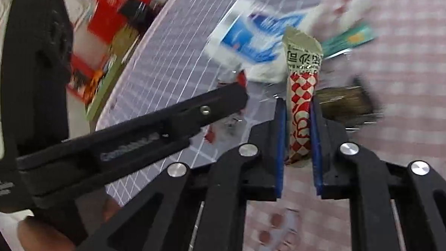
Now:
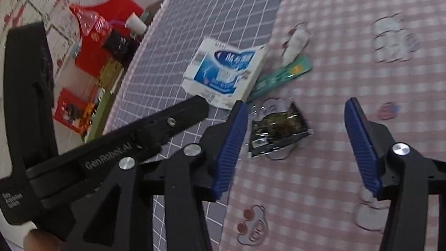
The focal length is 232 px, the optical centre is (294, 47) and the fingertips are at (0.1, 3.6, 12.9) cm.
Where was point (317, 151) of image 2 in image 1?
[383, 141]
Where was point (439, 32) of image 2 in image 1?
out of view
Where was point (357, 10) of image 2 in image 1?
out of view
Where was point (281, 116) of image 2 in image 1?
[338, 93]
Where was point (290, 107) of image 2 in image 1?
[350, 83]
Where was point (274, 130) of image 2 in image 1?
[330, 109]
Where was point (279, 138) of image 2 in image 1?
[336, 120]
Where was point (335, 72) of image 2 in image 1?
[404, 44]
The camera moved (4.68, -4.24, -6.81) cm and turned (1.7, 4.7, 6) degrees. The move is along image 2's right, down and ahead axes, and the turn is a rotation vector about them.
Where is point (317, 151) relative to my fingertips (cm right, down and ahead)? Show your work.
Same point in image 1: (383, 141)
Lens distortion: too large to triangulate
Estimated depth ≈ 26.3 cm
Right of the camera ≈ 2.8 cm
Down from the camera ≈ 12.7 cm
Offset = (right, down, depth) - fingertips = (2.8, 12.7, 26.3) - (0.1, 3.6, 12.9) = (2.7, 9.1, 13.4) cm
Between the fingers? no
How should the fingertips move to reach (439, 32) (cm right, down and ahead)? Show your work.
Same point in image 1: out of view, so can't triangulate
Estimated depth ≈ 26.6 cm
Right of the camera ≈ 19.4 cm
Down from the camera ≈ -1.9 cm
Offset = (right, down, depth) - fingertips = (19.4, -1.9, 26.6) - (0.1, 3.6, 12.9) = (19.3, -5.5, 13.7) cm
Between the fingers? no
